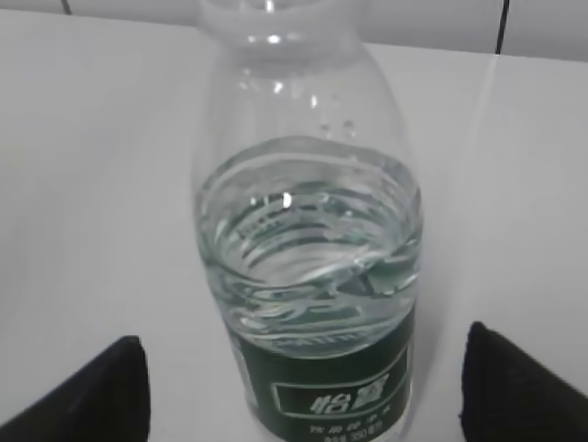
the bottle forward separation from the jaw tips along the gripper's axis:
1.5 centimetres.
